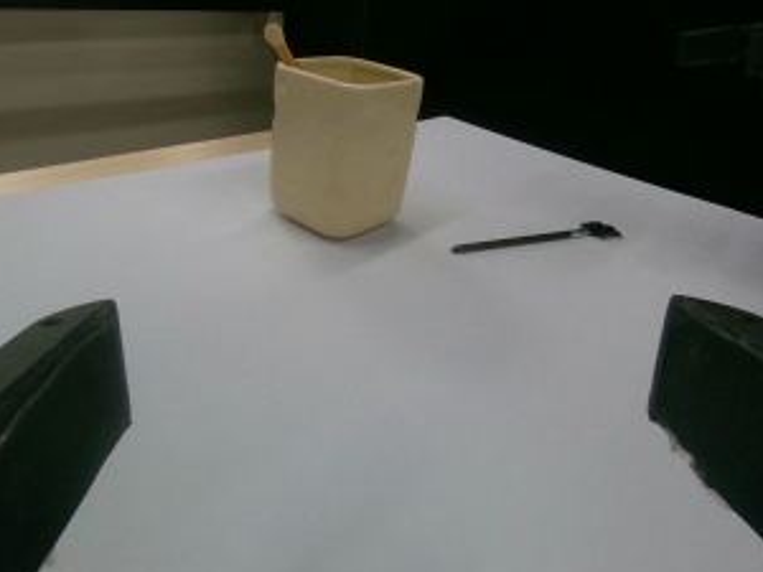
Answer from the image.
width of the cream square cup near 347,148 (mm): 96
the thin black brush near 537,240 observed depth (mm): 429
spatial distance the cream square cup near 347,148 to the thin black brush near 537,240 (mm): 177
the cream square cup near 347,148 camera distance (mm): 353
